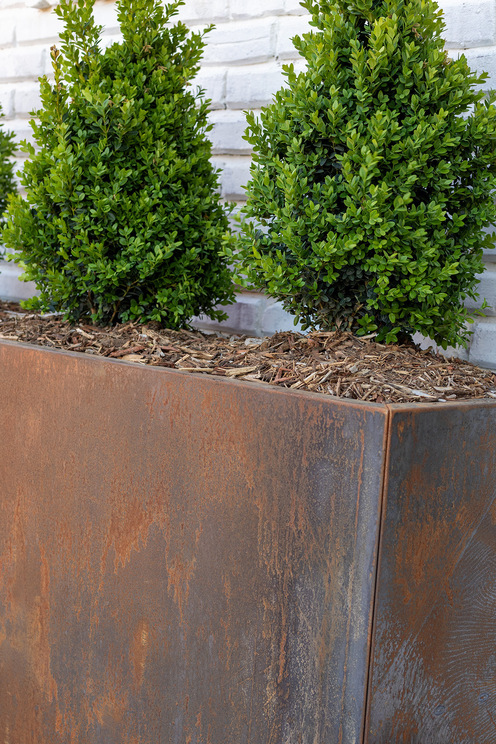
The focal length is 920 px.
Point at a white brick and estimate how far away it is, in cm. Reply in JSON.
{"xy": [241, 43], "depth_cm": 191.7}
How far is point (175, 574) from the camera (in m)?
1.321
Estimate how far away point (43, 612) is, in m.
1.475
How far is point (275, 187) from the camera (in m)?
1.446
